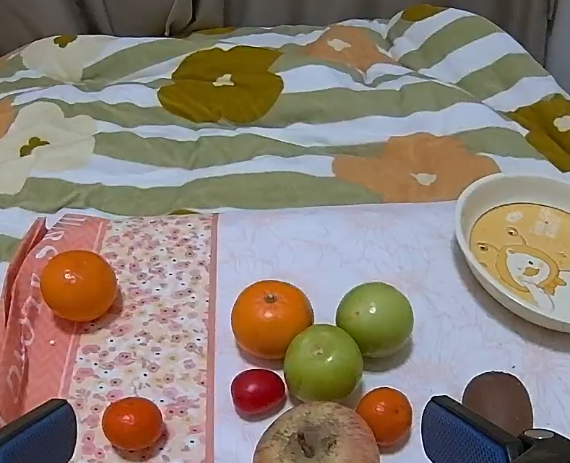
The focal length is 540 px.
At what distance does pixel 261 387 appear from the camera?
345mm

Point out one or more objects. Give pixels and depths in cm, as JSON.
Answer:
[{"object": "flowered quilt", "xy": [186, 126], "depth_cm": 101.4}]

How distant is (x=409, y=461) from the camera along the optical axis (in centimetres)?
32.3

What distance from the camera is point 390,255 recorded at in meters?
0.47

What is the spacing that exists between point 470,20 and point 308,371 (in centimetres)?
112.5

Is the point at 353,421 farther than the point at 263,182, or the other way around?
the point at 263,182

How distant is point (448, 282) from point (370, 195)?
38.7 cm

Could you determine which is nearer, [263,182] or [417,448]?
[417,448]

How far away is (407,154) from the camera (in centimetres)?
91.0

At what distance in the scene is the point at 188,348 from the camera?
15.62 inches

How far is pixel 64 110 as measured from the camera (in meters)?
1.04

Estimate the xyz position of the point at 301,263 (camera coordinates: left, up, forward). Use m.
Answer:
(-0.014, -0.027, 0.465)

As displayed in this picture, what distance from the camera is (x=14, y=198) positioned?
33.84 inches

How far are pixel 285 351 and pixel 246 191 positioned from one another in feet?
1.63

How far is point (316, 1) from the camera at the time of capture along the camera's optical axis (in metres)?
1.42

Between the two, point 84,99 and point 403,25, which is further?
point 403,25

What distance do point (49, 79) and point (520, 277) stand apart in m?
1.20

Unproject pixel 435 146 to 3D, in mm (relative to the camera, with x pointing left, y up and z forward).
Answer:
(-264, 150, 914)
